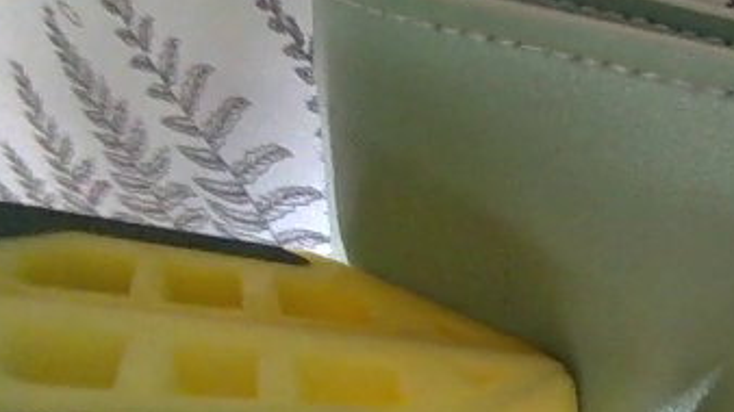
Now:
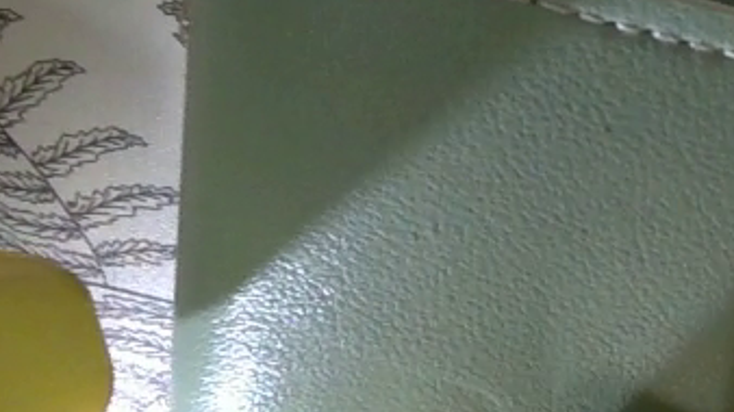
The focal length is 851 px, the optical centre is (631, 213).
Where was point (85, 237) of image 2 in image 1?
[269, 229]
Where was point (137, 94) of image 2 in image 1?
[283, 118]
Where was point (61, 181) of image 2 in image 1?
[251, 186]
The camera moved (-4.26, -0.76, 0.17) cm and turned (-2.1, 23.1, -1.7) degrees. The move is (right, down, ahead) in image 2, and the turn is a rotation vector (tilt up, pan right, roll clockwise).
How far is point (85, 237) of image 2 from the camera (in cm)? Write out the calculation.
Same point in image 1: (269, 229)
Lens distortion: too large to triangulate
Depth by eye ~ 10.3 cm
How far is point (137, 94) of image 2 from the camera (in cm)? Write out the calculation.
Same point in image 1: (283, 118)
Lens distortion: small
Without the rotation = (283, 118) rotated by (2.1, -23.1, 1.7) degrees = (-229, 31)
Disparity in x = -229 - 137 = -366 px
Pixels from centre = -229 - 631 = -860 px
Depth = (focal length * move right - pixels from centre * move ahead) / disparity = (851 * (-4.26) - (-860) * 0.17) / (-366) = (-3625.26 - (-146.2)) / (-366) = -3479.06 / (-366) = 9.5 cm
